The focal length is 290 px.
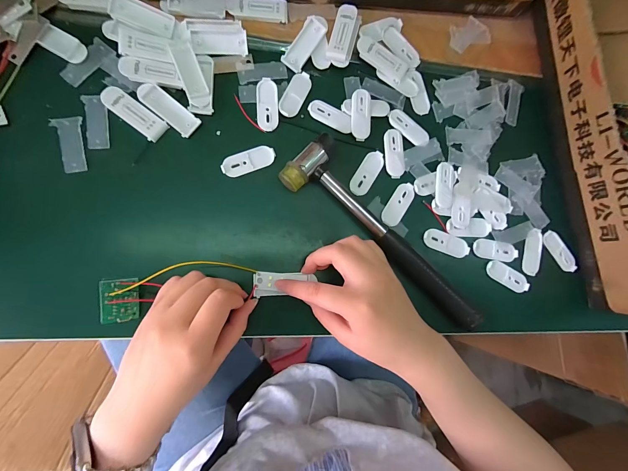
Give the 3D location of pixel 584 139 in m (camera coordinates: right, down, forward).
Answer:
(0.270, -0.095, 0.292)

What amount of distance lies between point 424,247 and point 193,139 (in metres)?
0.24

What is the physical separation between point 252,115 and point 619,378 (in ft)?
2.55

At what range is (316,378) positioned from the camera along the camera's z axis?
0.43 metres

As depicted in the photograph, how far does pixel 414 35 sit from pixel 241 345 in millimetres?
480

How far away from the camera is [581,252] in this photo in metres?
0.32

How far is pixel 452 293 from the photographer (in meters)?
0.28

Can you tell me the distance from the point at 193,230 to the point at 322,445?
0.25m

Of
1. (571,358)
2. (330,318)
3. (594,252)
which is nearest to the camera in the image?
(330,318)

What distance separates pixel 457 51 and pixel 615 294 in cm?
29.6

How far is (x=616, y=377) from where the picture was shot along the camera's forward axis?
1.801 feet

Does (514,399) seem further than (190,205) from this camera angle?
Yes

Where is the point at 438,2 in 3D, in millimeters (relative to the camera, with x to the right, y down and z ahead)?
(130, -243, 306)

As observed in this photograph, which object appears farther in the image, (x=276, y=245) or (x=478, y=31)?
(x=478, y=31)

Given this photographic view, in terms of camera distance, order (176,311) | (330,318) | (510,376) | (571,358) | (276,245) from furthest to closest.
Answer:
(510,376) > (571,358) > (276,245) > (330,318) > (176,311)

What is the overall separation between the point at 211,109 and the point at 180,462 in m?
0.43

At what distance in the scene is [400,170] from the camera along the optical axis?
29.8 centimetres

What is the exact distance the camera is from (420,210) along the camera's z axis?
30.0cm

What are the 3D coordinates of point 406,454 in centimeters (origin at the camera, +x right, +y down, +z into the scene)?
(8.6, 20.4, 27.4)

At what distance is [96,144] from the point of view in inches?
9.96

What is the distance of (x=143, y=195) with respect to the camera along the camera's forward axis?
260mm

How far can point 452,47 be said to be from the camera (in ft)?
1.04

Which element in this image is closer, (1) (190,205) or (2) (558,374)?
(1) (190,205)
